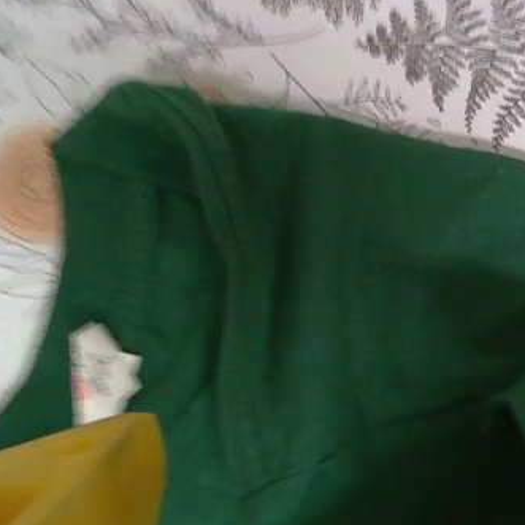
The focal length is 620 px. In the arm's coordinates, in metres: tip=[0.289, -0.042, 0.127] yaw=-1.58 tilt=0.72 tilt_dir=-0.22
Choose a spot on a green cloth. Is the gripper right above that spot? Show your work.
Green cloth: at (376, 321)
Spot straight below the gripper: (308, 403)
Gap right in the picture ≈ 0.022 m
Gap up in the picture ≈ 0.024 m
Picture right, in the arm's axes = (cos(yaw), sin(yaw)) = (cos(-1.58), sin(-1.58)) = (-0.009, -1.000)
Picture up, in the arm's axes = (-sin(yaw), cos(yaw)) = (1.000, -0.009)
Move = gap right × picture right + gap up × picture up = 0.022 × (-0.009, -1.000) + 0.024 × (1.000, -0.009) = (0.024, -0.022) m
Target = tip + move = (0.289, -0.042) + (0.024, -0.022) = (0.313, -0.064) m
Length of the move = √(0.024² + (-0.022)²) = 0.033 m
Lined up (within 0.02 m)? 0.033 ≥ 0.02, so no
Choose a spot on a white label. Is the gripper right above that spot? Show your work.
White label: at (105, 381)
Spot straight below the gripper: (308, 403)
Gap right in the picture ≈ -0.062 m
Gap up in the picture ≈ 0.006 m
Picture right, in the arm's axes = (cos(yaw), sin(yaw)) = (cos(-1.58), sin(-1.58)) = (-0.009, -1.000)
Picture up, in the arm's axes = (-sin(yaw), cos(yaw)) = (1.000, -0.009)
Move = gap right × picture right + gap up × picture up = -0.062 × (-0.009, -1.000) + 0.006 × (1.000, -0.009) = (0.007, 0.062) m
Target = tip + move = (0.289, -0.042) + (0.007, 0.062) = (0.296, 0.020) m
Length of the move = √(0.007² + 0.062²) = 0.062 m
Lined up (within 0.02 m)? 0.062 ≥ 0.02, so no
